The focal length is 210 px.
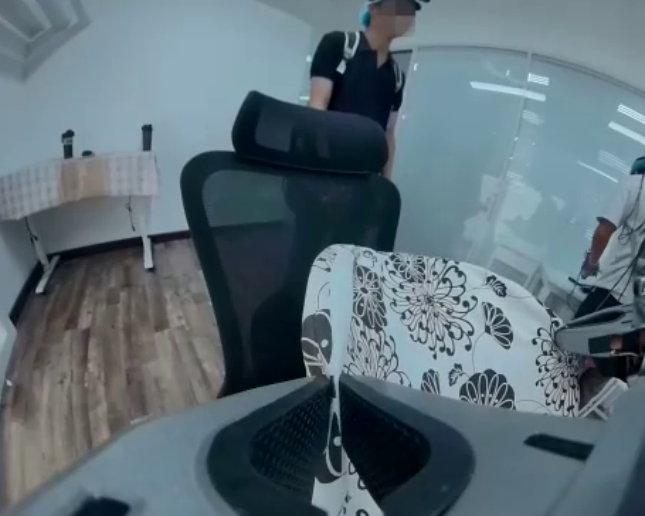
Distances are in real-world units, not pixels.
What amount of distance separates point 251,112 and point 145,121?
1.818 meters

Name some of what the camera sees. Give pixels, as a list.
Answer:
- fabric [425,325]

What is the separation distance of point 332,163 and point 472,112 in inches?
73.87

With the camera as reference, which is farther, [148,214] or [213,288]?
[148,214]

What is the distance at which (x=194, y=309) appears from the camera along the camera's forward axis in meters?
1.231

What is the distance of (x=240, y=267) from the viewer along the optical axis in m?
0.385

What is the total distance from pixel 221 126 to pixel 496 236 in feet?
8.354

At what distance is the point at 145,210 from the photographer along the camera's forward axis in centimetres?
150.5

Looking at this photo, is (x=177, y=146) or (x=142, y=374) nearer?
(x=142, y=374)

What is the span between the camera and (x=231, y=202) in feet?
1.219

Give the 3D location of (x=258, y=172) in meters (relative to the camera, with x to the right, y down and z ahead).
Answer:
(-0.123, -0.167, 0.393)

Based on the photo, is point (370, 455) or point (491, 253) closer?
point (370, 455)

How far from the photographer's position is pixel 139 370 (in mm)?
775

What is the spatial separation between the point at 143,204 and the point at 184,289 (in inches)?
32.93

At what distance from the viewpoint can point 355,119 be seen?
0.467 metres

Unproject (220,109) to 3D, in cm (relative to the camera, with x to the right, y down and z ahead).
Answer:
(-90.1, -132.5, 161.0)

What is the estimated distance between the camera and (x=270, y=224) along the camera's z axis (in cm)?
41.0

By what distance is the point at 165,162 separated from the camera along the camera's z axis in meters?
1.542
